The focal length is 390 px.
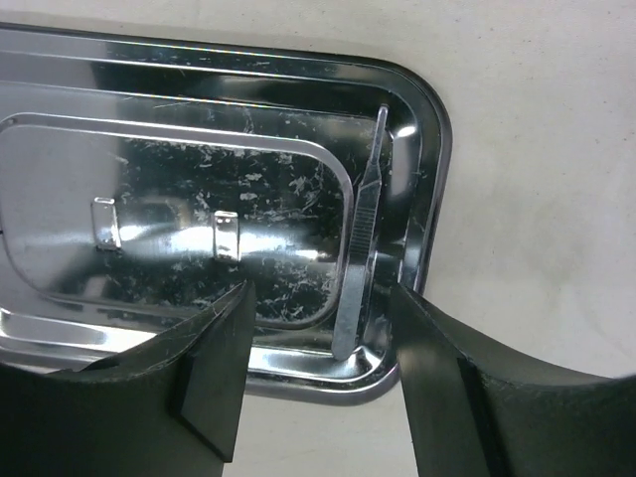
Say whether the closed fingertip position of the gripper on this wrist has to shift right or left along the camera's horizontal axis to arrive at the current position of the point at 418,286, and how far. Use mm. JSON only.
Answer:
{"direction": "right", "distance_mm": 45}

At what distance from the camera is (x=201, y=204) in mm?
182

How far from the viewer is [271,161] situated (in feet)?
0.57

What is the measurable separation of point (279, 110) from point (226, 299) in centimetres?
8.6

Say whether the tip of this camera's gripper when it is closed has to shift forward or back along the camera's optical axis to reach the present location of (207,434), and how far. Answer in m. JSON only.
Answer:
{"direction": "back", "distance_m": 0.061}

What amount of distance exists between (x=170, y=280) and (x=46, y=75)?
10.5 centimetres

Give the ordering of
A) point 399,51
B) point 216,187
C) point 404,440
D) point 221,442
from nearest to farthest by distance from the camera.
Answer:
point 221,442
point 399,51
point 216,187
point 404,440

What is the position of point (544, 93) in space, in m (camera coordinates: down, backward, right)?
(-0.061, -0.157, 0.089)

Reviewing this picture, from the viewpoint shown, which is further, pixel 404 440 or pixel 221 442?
pixel 404 440

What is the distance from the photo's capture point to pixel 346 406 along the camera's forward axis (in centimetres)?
21.8

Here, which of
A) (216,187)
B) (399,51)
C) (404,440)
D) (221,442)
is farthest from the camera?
(404,440)

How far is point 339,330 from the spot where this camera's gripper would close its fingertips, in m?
0.06

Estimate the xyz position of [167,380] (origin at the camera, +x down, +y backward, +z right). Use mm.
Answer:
(23, -67, -27)

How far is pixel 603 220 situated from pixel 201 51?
18.8cm

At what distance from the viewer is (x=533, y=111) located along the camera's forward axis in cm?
16.0

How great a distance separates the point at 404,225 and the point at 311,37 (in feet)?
0.29

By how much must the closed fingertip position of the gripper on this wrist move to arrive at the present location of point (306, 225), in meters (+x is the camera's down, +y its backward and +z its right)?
(-0.027, -0.033, -0.008)

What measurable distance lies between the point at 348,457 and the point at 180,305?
0.437 ft

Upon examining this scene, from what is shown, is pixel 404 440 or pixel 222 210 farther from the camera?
pixel 404 440

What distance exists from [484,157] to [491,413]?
132 mm

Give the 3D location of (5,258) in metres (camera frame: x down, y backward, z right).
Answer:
(0.007, -0.198, -0.164)

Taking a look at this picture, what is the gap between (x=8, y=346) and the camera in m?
0.22

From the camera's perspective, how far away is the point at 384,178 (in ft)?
0.56

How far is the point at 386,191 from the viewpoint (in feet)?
0.57

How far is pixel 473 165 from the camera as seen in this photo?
169 mm

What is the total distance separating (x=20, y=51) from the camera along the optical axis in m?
0.16
